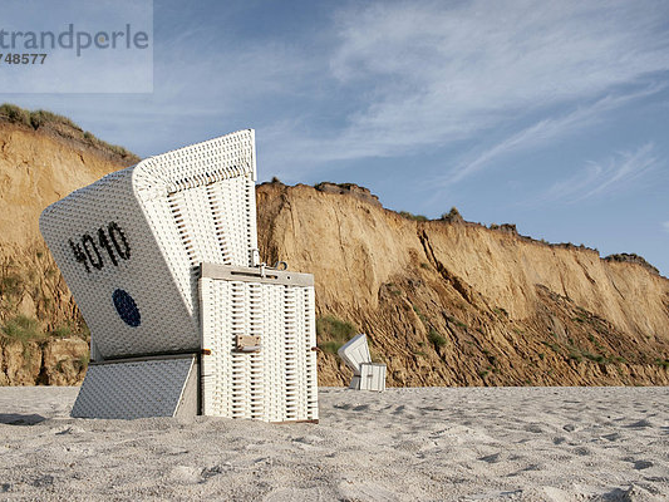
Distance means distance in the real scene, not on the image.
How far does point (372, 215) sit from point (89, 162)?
11950 mm

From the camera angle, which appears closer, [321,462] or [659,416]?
[321,462]

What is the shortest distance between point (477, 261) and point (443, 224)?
2.51m

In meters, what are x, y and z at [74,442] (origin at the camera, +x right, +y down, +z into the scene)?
(-1.56, 1.15, 3.87)

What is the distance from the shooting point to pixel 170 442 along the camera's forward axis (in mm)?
3839

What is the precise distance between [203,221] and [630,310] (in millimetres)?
40077

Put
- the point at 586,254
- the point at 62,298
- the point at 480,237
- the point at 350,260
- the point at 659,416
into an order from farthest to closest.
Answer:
the point at 586,254 → the point at 480,237 → the point at 350,260 → the point at 62,298 → the point at 659,416

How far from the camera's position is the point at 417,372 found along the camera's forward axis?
22.9 meters

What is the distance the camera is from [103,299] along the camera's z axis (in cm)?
564

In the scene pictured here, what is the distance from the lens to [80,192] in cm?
540

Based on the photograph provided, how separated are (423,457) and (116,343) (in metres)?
3.12

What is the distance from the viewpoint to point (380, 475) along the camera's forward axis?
306cm

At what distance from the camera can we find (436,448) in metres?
4.17

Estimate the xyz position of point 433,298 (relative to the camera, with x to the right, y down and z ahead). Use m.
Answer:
(4.23, 2.01, 27.40)

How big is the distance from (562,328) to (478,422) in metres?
28.5

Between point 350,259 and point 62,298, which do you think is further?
point 350,259

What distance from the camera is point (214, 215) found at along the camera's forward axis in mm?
5408

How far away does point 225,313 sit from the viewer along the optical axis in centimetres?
525

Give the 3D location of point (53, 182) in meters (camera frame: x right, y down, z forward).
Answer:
(-8.78, -2.14, 20.19)

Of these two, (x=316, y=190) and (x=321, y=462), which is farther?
(x=316, y=190)

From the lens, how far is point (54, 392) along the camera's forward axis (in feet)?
36.5

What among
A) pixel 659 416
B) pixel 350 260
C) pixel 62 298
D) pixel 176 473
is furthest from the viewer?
pixel 350 260

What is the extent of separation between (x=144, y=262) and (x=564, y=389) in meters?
15.7
